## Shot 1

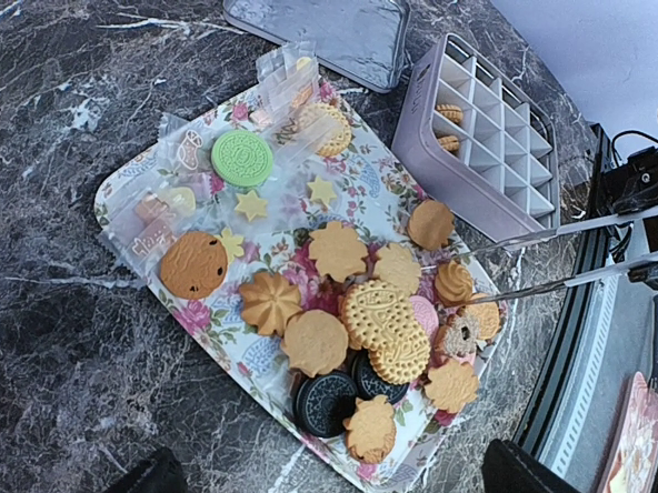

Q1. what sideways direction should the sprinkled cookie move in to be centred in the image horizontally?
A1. right

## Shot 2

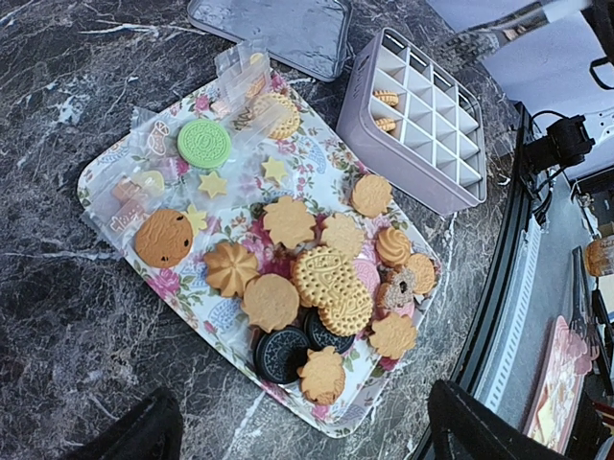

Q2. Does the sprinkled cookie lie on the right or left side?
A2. left

